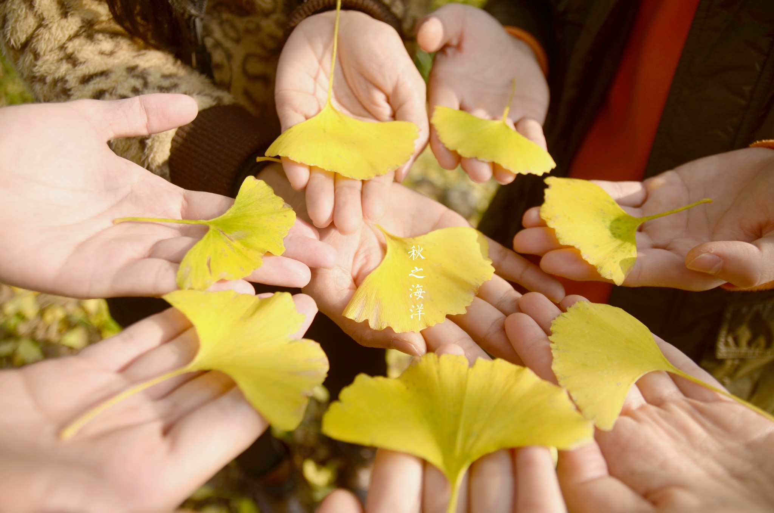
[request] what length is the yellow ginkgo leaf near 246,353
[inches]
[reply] Roughly 4.5in at its longest.
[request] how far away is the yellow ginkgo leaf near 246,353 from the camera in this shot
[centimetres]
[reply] That's 22.3cm.
